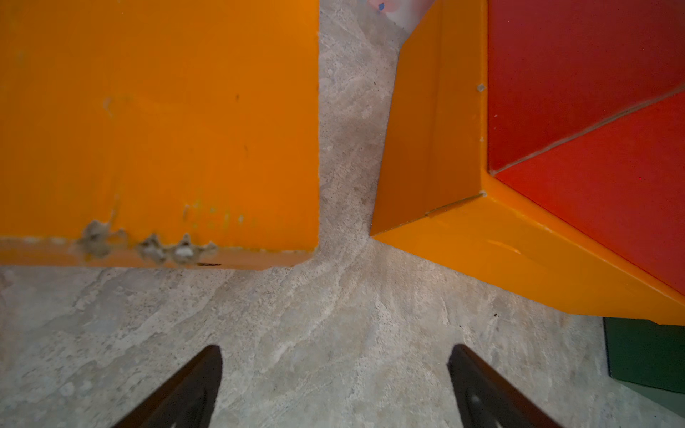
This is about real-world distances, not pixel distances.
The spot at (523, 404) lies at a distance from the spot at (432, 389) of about 19 cm.
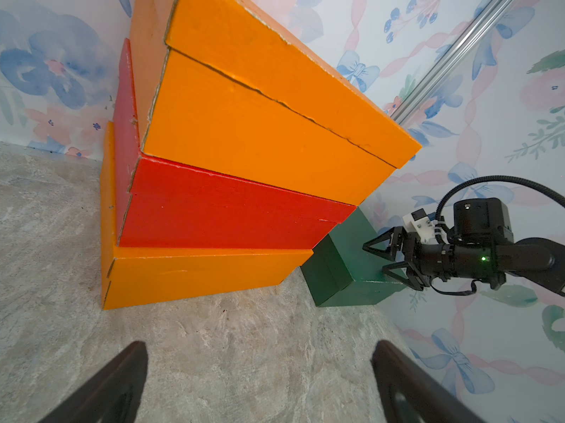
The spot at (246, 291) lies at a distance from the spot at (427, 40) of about 71 cm.
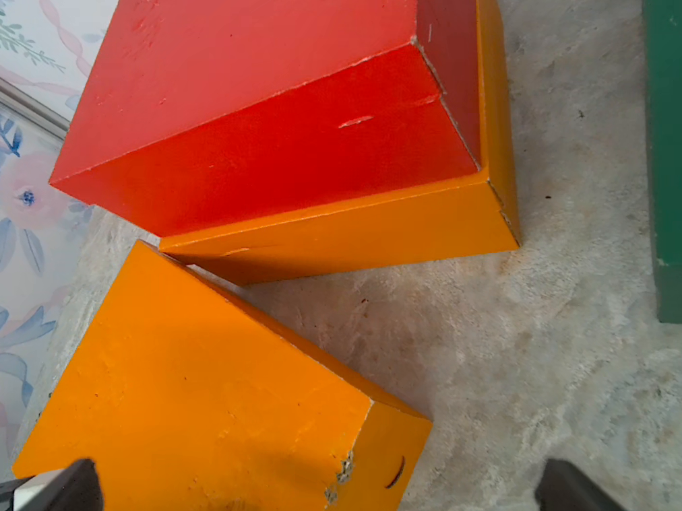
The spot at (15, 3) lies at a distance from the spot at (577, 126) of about 74 cm.
